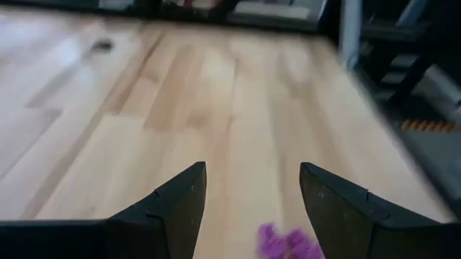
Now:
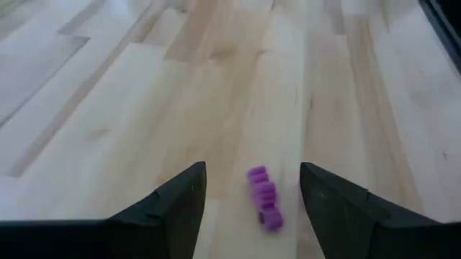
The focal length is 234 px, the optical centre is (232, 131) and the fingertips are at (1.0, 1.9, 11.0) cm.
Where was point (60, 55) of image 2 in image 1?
[33, 127]
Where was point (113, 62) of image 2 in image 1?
[91, 134]
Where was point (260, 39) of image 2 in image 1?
[230, 106]
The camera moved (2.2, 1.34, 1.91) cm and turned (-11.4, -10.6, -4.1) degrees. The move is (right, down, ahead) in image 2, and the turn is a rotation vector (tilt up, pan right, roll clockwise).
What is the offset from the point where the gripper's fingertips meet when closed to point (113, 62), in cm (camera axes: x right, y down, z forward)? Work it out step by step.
Same point in image 1: (91, 134)
Lens distortion: small
With the camera's turn undone = (91, 134) rotated by (11.4, 10.6, 4.1) degrees = (144, 81)
Parallax in x = 144 - 113 = 31 px
Pixels from centre = 144 - 232 = -88 px
Depth = (focal length · move right - pixels from centre · move ahead) / parallax = (234 · 2.2 - (-88) · 1.91) / 31 = (514.8 - (-168.08)) / 31 = 682.88 / 31 = 22.0 cm
Right of the camera ≈ -11.3 cm
Down from the camera ≈ -6.6 cm
From the fingertips = (right, down, depth) - fingertips = (-11.3, -6.6, 22.0) - (1.0, 1.9, 11.0) = (-12.3, -8.5, 11.0) cm
Is that point where the fingertips would close? no
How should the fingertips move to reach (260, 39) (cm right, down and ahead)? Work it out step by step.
Same point in image 1: (230, 106)
Lens distortion: small
With the camera's turn undone = (230, 106) rotated by (11.4, 10.6, 4.1) degrees = (278, 58)
Parallax in y = 58 - 39 = 19 px
Pixels from centre = 58 - 131 = -73 px
Depth = (focal length · move down - pixels from centre · move ahead) / parallax = (234 · 1.34 - (-73) · 1.91) / 19 = (313.56 - (-139.43)) / 19 = 452.99 / 19 = 23.8 cm
Right of the camera = (x - centre x) · depth / focal length = (260 - 232) · 23.8 / 234 = 2.8 cm
Down from the camera = (y - centre y) · depth / focal length = (39 - 131) · 23.8 / 234 = -9.4 cm
From the fingertips = (right, down, depth) - fingertips = (2.8, -9.4, 23.8) - (1.0, 1.9, 11.0) = (1.8, -11.3, 12.8) cm
Is that point where the fingertips would close? no
